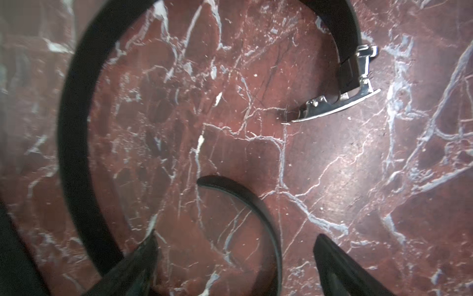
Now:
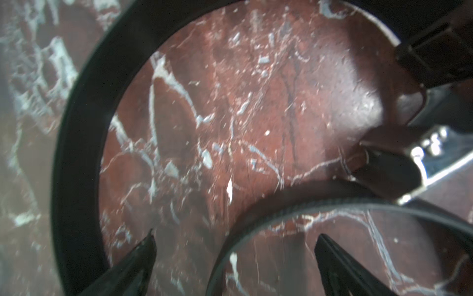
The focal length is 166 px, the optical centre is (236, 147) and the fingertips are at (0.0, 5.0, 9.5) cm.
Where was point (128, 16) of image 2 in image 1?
out of view
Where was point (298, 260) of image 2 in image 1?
[236, 156]
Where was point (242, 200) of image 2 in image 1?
[222, 107]
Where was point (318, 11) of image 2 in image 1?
[314, 21]
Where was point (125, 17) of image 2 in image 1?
out of view
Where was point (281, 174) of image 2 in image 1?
[251, 103]
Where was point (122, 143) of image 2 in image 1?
[162, 33]
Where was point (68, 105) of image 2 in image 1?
out of view
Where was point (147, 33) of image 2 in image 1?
out of view
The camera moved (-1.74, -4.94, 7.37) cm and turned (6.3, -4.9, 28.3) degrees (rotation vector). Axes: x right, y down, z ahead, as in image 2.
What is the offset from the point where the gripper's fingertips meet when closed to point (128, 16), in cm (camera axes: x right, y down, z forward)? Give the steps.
In image 1: out of view, so can't triangulate
Depth ≈ 10.0 cm
Right of the camera ≈ -6.5 cm
Down from the camera ≈ -7.4 cm
From the fingertips = (right, down, depth) - fingertips = (-6.5, -7.4, 10.0) - (0.0, 5.0, 9.5) = (-6.5, -12.4, 0.5) cm
Between the fingers? no
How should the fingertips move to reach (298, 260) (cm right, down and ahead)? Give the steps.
In image 1: (236, 156)
Lens distortion: small
Without the rotation = (236, 156) rotated by (-6.3, 4.9, -28.3) degrees = (259, 169)
Disparity in y = 169 - 260 = -91 px
Pixels from centre = 169 - 147 = 22 px
Depth = (focal length × move down - pixels from centre × move ahead) / disparity = (166 × (-4.94) - 22 × 7.37) / (-91) = (-820.04 - 162.14) / (-91) = -982.18 / (-91) = 10.8 cm
Right of the camera ≈ 4.0 cm
Down from the camera ≈ 6.9 cm
From the fingertips = (right, down, depth) - fingertips = (4.0, 6.9, 10.8) - (0.0, 5.0, 9.5) = (4.0, 1.9, 1.3) cm
Between the fingers? no
